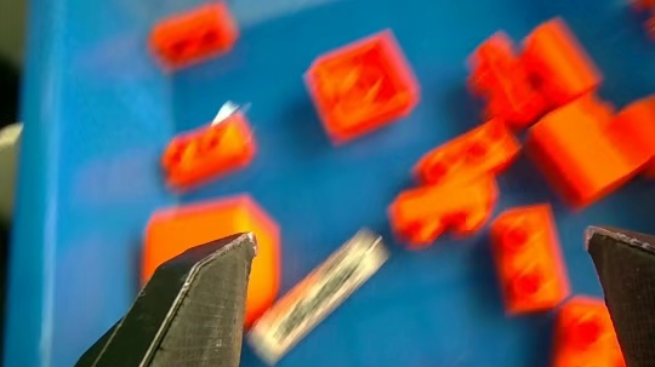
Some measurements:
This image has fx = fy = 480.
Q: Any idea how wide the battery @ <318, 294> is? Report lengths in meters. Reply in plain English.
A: A grasp on the battery @ <318, 294> requires a jaw opening of about 0.014 meters.
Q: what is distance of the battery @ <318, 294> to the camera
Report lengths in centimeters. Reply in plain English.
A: The battery @ <318, 294> sits 15.9 centimeters from the camera.
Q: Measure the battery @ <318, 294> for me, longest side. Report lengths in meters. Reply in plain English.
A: In real life, the battery @ <318, 294> is about 0.057 meters long.
